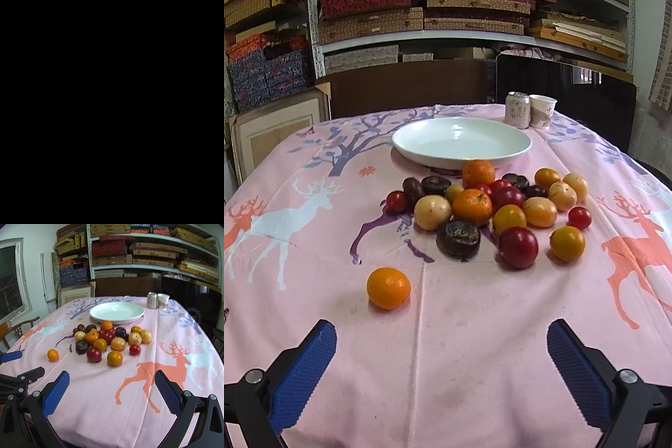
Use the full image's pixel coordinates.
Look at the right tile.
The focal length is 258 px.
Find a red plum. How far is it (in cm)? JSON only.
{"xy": [518, 247], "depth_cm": 23.0}
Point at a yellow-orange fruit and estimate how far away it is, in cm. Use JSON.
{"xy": [567, 243], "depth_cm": 23.7}
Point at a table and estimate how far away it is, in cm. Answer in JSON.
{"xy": [466, 393], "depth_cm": 15.8}
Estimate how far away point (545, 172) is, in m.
0.341
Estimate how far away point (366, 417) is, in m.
0.144
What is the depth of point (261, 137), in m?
1.053
